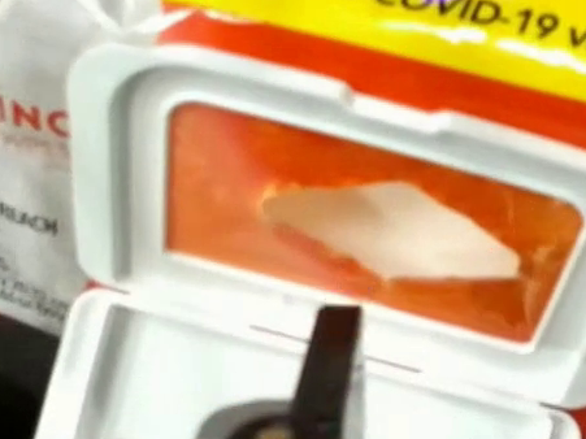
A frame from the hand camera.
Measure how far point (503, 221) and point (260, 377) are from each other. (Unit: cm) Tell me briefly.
I'd say 6.5 centimetres.

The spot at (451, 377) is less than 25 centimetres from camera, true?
yes

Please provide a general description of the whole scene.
A red and orange package with a white plastic flip-top dispenser fills most of the view, with white material visible in its opening and a yellow band reading "COVID-19" above it. A whitish package with red and dark lettering lies to the left. A dark, blurred object extends into the view from the bottom edge.

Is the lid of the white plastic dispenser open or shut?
The lid of the white plastic dispenser is open.

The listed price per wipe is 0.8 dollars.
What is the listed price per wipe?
0.8 dollars

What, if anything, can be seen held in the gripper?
Nothing visible

